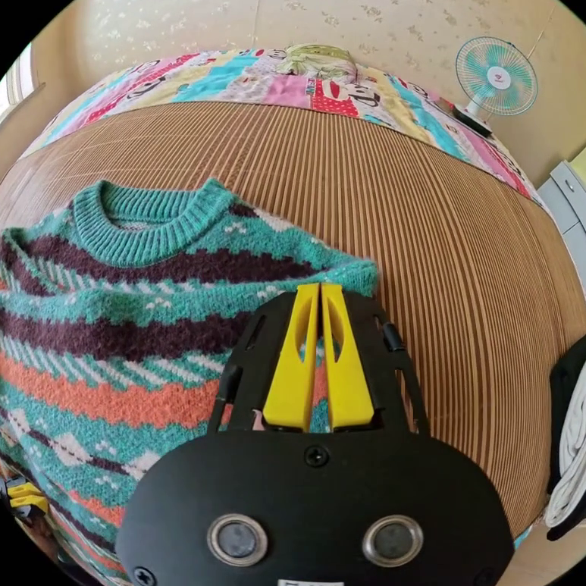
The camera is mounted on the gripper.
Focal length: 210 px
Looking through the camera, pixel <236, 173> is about 24.2 cm away.
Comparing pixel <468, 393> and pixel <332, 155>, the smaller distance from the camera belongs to pixel <468, 393>.
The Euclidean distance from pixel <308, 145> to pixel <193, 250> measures 24.6 cm.
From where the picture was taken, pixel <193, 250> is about 18.0 cm away.
